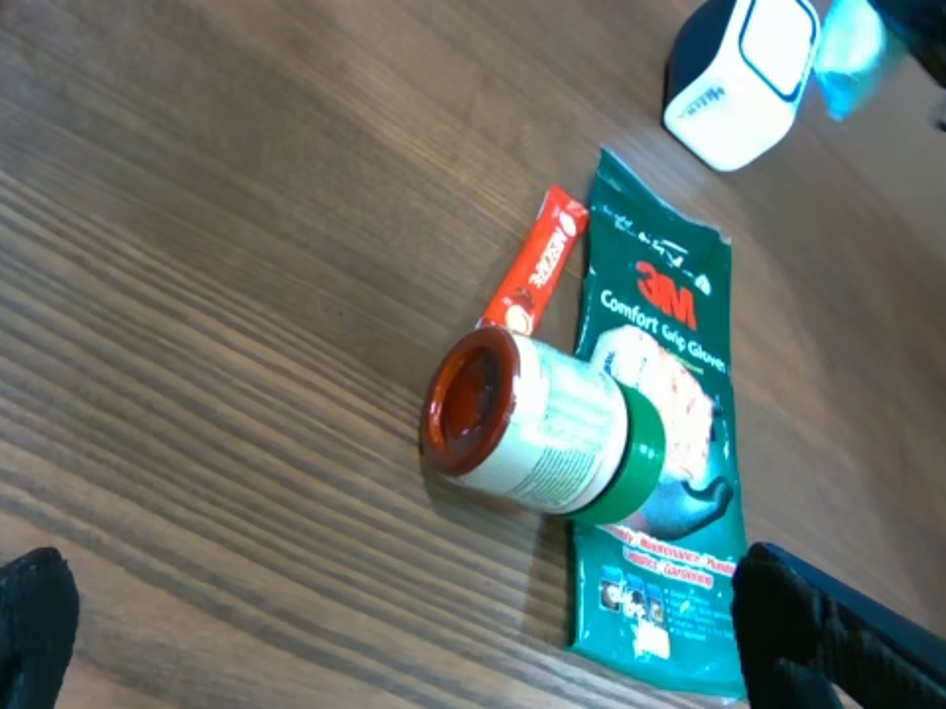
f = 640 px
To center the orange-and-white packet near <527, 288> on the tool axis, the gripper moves 2.4 inches right and 1.7 inches down.
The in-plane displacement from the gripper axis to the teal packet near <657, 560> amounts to 4.9 inches right and 6.3 inches down.
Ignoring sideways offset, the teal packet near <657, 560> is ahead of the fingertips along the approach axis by 6.8 inches.
